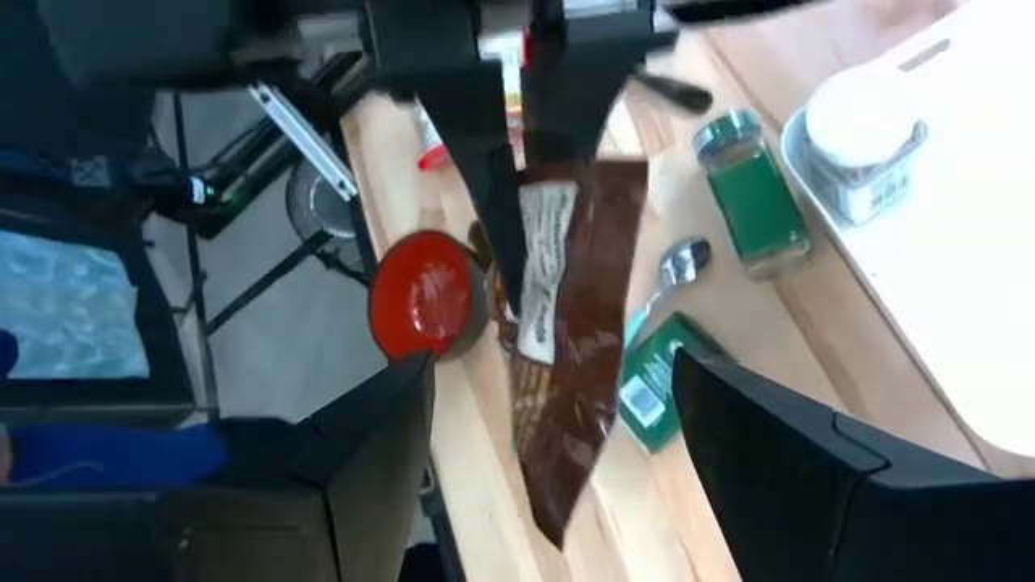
[request] Tell me the actual length of the spice jar at pixel (746,178). Answer in millimeters. Reply in plain English.
[reply] I'd guess 110 mm.
[request] the spice jar at pixel (746,178) vs the packet at pixel (579,196), which is further away
Reply in plain English.
[reply] That would be the spice jar.
[request] how far between the spice jar at pixel (746,178) and the packet at pixel (579,196)
Answer in millimeters. Reply in plain English.
[reply] Straight line: 249 mm.
